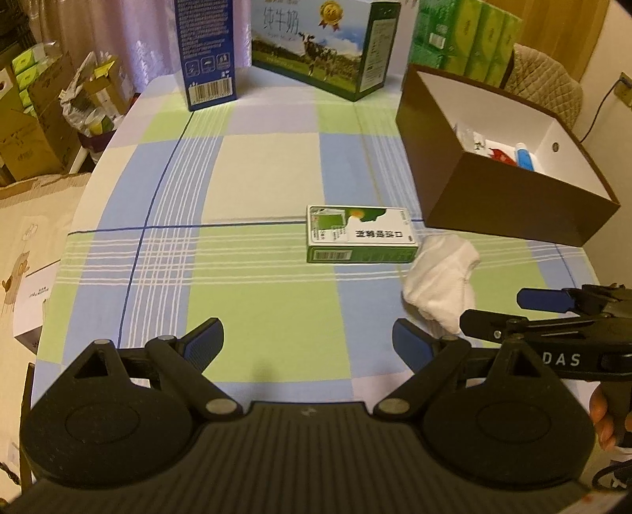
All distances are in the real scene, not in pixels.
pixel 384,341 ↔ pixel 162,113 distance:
51.6 cm
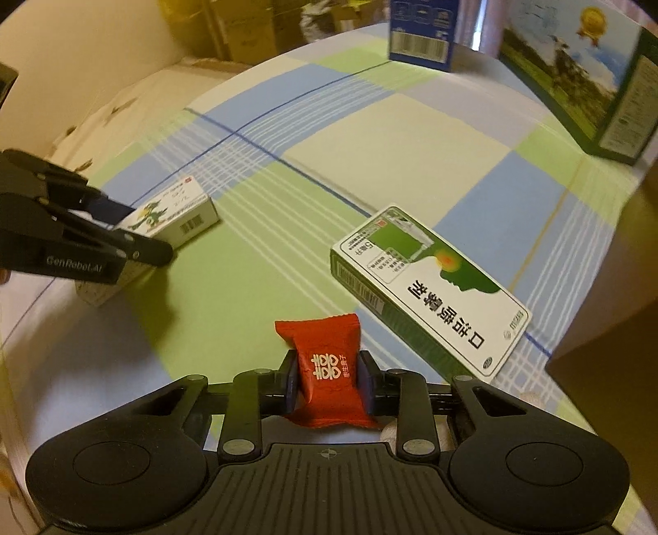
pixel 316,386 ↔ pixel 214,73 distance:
127.0 cm
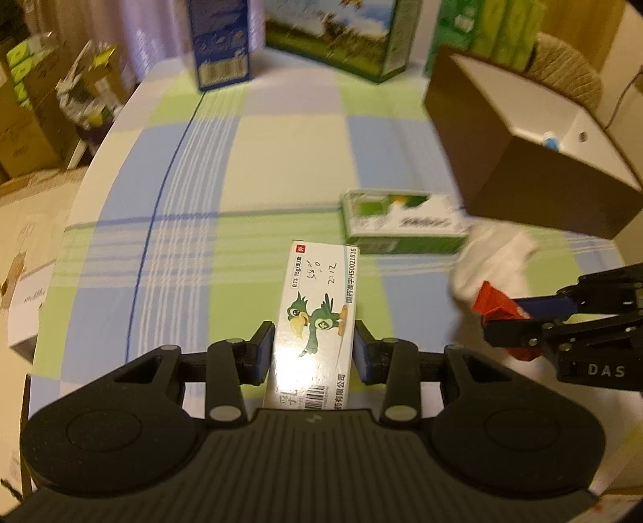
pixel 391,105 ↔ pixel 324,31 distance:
19.4 cm
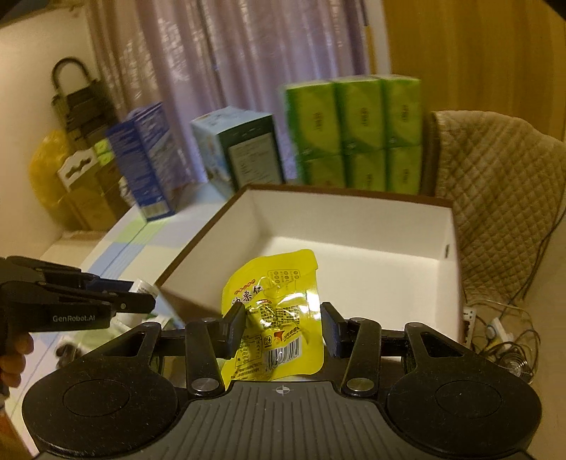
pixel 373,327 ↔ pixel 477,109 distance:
59.7 cm
